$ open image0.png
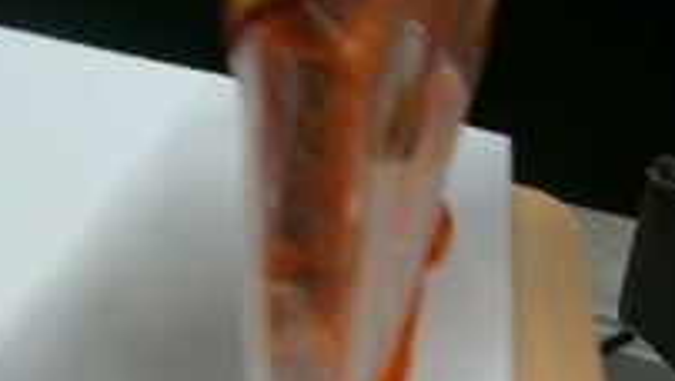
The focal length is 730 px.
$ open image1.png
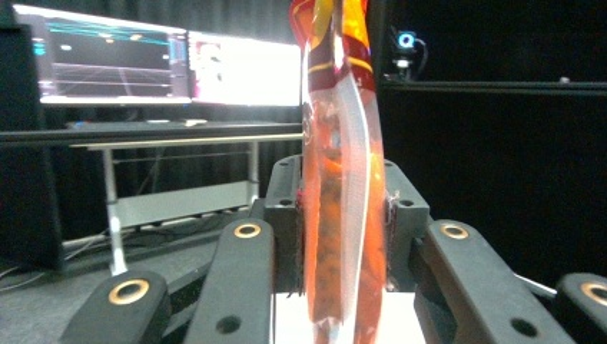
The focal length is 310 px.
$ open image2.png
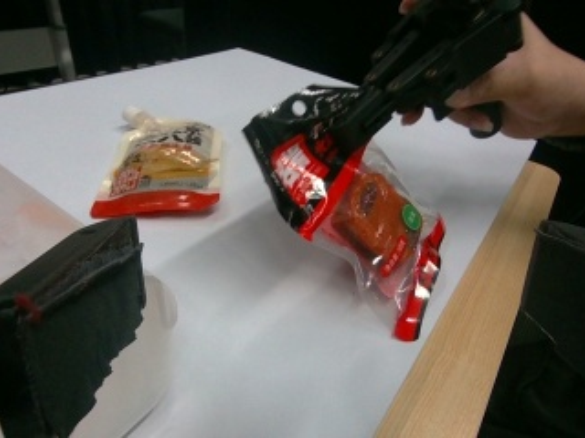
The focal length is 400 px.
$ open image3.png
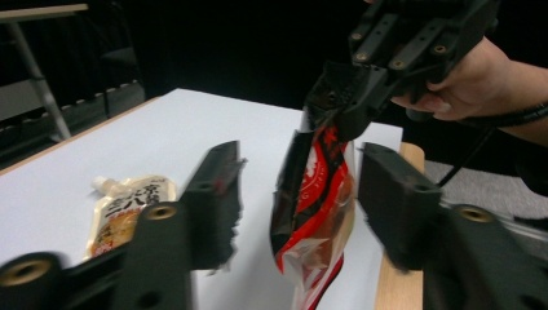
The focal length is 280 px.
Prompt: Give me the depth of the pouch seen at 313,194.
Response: roughly 0.130 m

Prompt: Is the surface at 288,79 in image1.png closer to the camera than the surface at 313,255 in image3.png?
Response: no

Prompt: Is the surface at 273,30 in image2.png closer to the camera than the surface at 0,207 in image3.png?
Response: no

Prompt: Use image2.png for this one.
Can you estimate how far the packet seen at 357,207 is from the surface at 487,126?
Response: roughly 0.125 m

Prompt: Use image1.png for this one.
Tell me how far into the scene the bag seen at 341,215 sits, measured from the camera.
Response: roughly 0.075 m

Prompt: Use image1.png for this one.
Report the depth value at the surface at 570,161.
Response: roughly 0.976 m

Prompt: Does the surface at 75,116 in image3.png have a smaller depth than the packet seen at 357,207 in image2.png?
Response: no

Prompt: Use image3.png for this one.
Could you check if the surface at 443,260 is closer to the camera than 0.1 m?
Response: yes

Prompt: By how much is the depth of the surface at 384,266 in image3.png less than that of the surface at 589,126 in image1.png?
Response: 0.649 m

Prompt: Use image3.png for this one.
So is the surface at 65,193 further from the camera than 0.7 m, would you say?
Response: no

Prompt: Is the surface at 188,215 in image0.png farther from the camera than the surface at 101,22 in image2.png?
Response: no

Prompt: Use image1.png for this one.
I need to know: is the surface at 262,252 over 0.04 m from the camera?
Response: yes

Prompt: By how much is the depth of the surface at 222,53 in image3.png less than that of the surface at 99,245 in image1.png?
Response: 0.458 m

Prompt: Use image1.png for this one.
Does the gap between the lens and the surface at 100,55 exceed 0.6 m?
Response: yes

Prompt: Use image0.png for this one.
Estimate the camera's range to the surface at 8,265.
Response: roughly 0.264 m

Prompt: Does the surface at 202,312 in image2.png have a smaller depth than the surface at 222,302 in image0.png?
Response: yes

